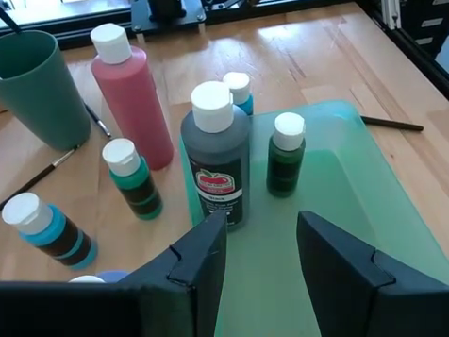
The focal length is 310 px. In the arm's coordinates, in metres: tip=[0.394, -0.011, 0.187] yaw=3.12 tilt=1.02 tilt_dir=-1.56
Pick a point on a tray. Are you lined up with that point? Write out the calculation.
Tray: pixel (381, 214)
Going straight down, the gripper lands at: (256, 332)
Offset right in the image ≈ 0.136 m
Offset up in the image ≈ 0.108 m
Image right, in the arm's axes = (cos(yaw), sin(yaw)) = (cos(3.12), sin(3.12)) = (-1.000, 0.022)
Image up, in the arm's axes = (-sin(yaw), cos(yaw)) = (-0.022, -1.000)
Move = offset right * image right + offset up * image up = 0.136 * (-1.000, 0.022) + 0.108 * (-0.022, -1.000) = (-0.138, -0.105) m
Target = tip + move = (0.394, -0.011) + (-0.138, -0.105) = (0.256, -0.116) m
Distance to move = sqrt((-0.138)^2 + (-0.105)^2) = 0.173 m
Lined up (within 0.02 m)? 0.173 >= 0.02, so no
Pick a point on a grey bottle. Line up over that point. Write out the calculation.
Grey bottle: pixel (214, 153)
Going straight down, the gripper lands at: (256, 332)
Offset right in the image ≈ -0.026 m
Offset up in the image ≈ 0.085 m
Image right, in the arm's axes = (cos(yaw), sin(yaw)) = (cos(3.12), sin(3.12)) = (-1.000, 0.022)
Image up, in the arm's axes = (-sin(yaw), cos(yaw)) = (-0.022, -1.000)
Move = offset right * image right + offset up * image up = -0.026 * (-1.000, 0.022) + 0.085 * (-0.022, -1.000) = (0.024, -0.086) m
Target = tip + move = (0.394, -0.011) + (0.024, -0.086) = (0.418, -0.097) m
Distance to move = sqrt(0.024^2 + (-0.086)^2) = 0.089 m
Lined up to begin with (within 0.02 m)? 0.089 >= 0.02, so no
